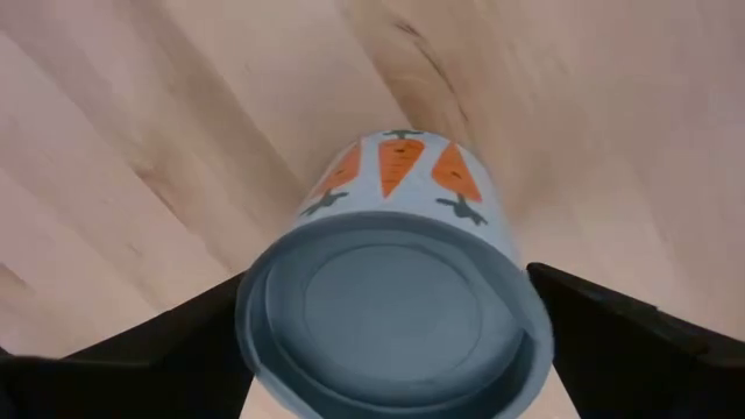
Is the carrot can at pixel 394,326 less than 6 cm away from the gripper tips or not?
yes
